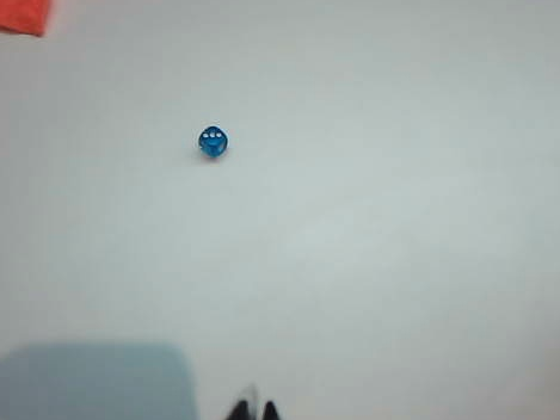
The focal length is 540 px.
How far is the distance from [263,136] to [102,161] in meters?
0.085

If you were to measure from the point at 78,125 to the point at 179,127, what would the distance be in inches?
2.07

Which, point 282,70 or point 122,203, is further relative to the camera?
point 282,70

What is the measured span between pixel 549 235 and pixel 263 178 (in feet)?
0.506

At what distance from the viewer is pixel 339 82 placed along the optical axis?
0.318 m

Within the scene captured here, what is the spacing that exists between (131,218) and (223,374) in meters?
0.089

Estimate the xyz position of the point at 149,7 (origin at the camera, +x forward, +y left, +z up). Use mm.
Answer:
(335, 79, 123)

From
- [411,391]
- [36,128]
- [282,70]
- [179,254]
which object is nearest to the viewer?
[411,391]

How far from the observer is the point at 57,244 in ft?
0.867

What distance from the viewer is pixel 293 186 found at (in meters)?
0.285

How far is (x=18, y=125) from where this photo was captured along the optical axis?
292 mm

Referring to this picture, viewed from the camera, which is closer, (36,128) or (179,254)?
(179,254)

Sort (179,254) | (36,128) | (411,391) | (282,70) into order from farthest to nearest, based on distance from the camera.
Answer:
(282,70), (36,128), (179,254), (411,391)

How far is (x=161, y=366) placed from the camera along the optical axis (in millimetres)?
241

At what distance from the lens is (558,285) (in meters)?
0.268

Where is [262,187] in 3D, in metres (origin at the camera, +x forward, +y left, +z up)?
(0.284, 0.009, 0.012)

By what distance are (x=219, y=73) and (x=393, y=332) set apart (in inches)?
6.87

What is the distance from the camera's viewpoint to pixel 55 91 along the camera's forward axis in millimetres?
303

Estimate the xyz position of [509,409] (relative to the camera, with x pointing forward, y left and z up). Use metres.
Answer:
(0.241, -0.103, -0.090)

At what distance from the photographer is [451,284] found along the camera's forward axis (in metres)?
0.266

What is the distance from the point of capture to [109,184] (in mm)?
280

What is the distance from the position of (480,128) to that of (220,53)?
159mm
